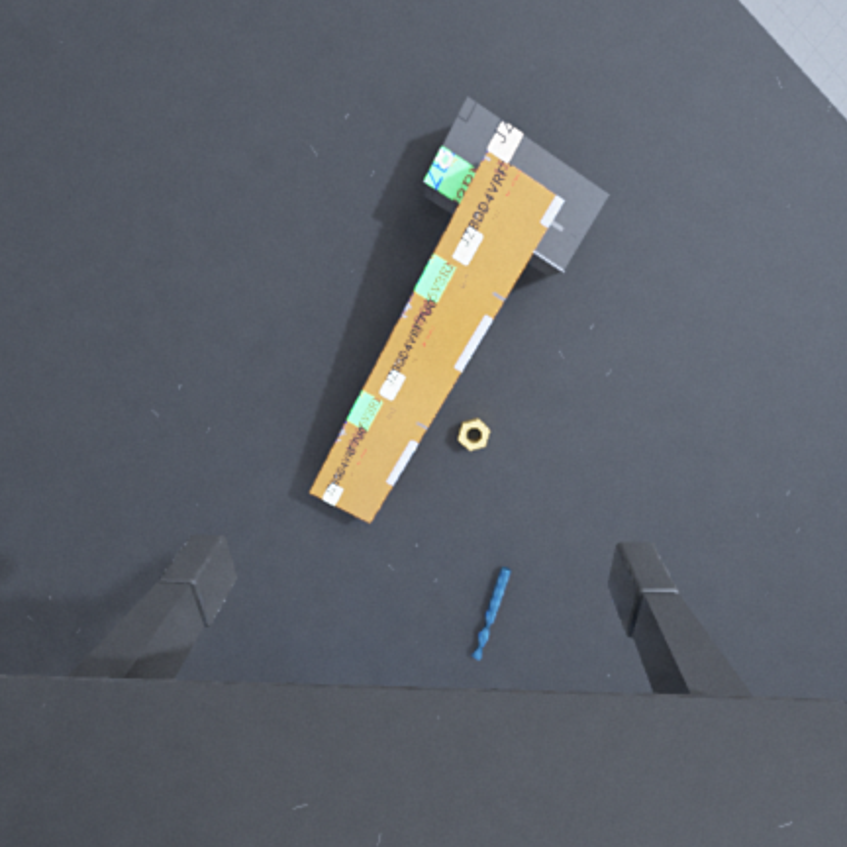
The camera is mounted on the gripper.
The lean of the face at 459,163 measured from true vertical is 90°.
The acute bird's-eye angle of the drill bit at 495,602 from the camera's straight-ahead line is 16°.
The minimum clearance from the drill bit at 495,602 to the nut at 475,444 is 101 mm.
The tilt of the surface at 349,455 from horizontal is 10°.
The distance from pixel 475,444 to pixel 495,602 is 132 mm.
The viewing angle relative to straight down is 11°.
